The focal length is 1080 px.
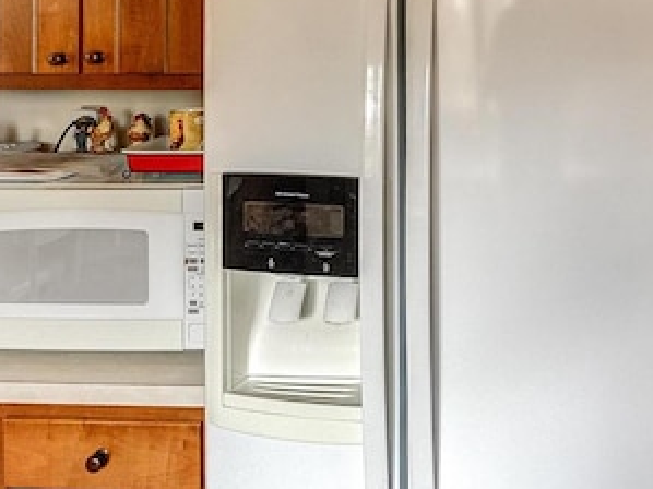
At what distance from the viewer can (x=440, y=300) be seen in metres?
1.71

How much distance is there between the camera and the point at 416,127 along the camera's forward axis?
5.46 feet

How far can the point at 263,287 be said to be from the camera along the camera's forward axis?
1879mm

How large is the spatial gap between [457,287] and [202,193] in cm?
68

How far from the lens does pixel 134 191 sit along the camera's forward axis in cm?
220

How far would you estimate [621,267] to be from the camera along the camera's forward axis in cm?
169

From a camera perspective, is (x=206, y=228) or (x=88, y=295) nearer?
(x=206, y=228)

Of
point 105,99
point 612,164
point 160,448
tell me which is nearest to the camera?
point 612,164

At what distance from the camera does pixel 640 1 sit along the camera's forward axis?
65.5 inches

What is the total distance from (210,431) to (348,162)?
53cm

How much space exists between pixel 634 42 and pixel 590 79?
87 millimetres

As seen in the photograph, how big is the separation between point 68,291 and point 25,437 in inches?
12.3

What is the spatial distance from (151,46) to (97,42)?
0.13 m

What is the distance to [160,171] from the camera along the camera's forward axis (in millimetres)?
2325

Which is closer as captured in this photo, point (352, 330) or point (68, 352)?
point (352, 330)

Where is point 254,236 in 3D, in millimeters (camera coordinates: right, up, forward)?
(-117, 12, 1770)

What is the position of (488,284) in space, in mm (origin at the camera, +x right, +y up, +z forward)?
(257, -64, 1700)

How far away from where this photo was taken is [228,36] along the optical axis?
177cm

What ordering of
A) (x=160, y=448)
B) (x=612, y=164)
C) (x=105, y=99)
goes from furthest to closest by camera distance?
1. (x=105, y=99)
2. (x=160, y=448)
3. (x=612, y=164)

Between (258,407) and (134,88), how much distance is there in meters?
1.06

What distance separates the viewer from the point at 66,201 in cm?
223

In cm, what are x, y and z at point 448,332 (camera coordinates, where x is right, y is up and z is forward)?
(20, -14, 171)

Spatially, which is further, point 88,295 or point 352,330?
point 88,295
